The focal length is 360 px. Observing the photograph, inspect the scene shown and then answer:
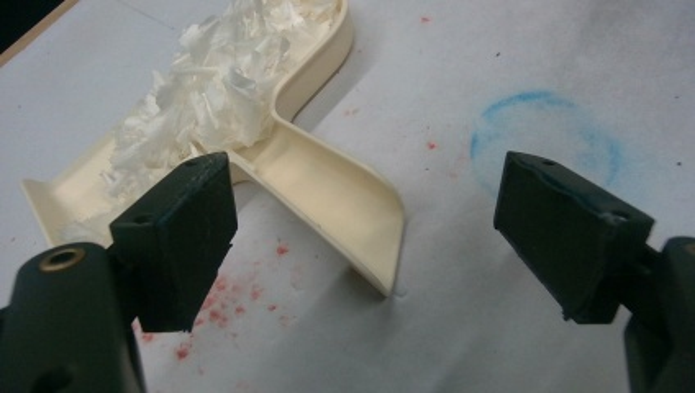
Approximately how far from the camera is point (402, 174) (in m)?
0.13

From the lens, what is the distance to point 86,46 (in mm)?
267

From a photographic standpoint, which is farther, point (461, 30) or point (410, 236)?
point (461, 30)

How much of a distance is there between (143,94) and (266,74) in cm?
11.1

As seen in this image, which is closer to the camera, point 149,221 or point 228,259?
point 149,221

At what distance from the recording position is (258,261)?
13.6cm

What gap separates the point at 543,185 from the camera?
0.262ft

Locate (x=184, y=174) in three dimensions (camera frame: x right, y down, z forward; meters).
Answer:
(-0.042, -0.006, 0.091)

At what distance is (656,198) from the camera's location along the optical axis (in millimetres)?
104

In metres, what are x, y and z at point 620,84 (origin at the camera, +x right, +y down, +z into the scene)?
(0.095, -0.039, 0.123)

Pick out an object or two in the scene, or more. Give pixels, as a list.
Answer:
- blue chalky ring (546, 138)

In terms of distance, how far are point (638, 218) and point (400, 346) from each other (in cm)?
7.0

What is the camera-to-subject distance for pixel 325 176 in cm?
14.4

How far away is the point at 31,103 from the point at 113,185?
0.18 metres

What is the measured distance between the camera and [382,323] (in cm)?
11.2

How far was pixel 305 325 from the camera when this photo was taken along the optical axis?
0.390ft

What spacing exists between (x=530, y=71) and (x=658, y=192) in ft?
0.20

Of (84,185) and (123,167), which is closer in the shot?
(123,167)
